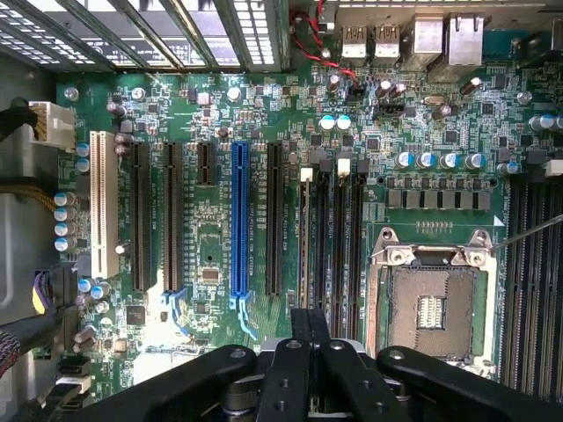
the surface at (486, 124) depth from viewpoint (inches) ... 8.0
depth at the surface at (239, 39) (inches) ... 6.4
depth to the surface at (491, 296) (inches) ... 8.1
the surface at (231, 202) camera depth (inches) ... 8.3
